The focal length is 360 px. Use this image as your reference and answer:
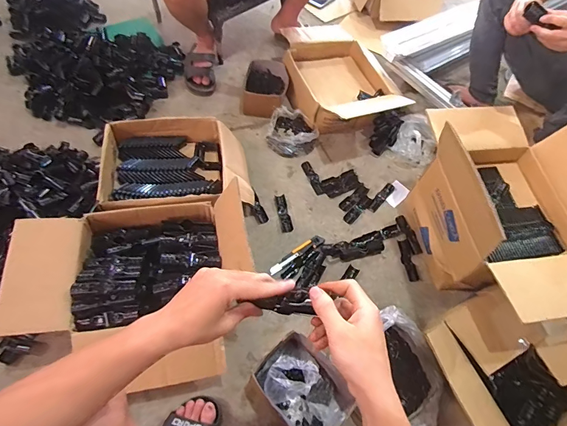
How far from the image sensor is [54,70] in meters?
1.228

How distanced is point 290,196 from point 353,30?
948mm

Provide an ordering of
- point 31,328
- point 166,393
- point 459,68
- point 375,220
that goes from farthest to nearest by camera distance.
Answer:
point 459,68 → point 375,220 → point 166,393 → point 31,328

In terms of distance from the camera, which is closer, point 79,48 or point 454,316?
point 454,316

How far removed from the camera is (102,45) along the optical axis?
3.917 ft

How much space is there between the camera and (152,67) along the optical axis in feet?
4.415

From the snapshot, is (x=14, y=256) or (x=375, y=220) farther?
(x=375, y=220)

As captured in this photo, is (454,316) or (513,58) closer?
(454,316)

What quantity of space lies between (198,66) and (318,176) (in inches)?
24.50

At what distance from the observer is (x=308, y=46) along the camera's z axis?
1.353 m

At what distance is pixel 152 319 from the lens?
41.7 cm

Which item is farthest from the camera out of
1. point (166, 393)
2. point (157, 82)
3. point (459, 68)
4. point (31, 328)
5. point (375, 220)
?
point (459, 68)

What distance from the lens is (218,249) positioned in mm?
850

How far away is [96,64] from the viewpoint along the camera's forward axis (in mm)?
1174

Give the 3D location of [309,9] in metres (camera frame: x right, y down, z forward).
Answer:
(0.126, -0.965, 1.721)

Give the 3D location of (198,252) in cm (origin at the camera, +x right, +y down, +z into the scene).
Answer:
(-19.5, 9.2, 83.4)

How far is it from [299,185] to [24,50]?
1093 millimetres

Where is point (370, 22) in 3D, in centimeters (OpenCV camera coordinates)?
(40.2, -88.1, 168.2)

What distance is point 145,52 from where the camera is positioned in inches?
52.49

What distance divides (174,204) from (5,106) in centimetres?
75.3

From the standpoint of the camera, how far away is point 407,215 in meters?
1.116

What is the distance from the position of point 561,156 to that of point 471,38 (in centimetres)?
62.9

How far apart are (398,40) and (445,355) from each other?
3.625 ft
